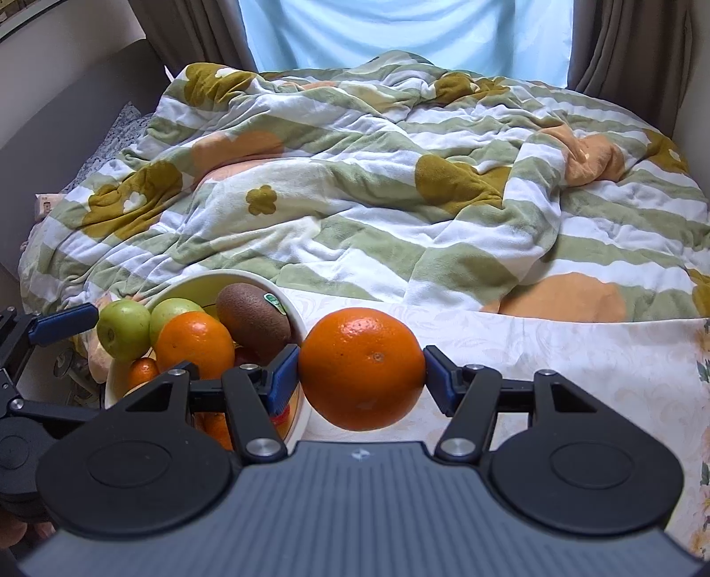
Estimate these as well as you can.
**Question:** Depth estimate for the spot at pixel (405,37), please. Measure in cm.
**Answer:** 102.0 centimetres.

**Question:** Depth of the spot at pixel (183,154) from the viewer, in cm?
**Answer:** 70.3 centimetres.

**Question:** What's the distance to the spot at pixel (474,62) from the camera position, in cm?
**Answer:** 102.6 centimetres.

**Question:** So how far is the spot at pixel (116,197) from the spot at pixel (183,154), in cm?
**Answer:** 23.0 centimetres.

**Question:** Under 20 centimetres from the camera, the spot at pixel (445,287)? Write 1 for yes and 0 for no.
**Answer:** 0

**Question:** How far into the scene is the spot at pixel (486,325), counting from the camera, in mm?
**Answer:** 249 millimetres.

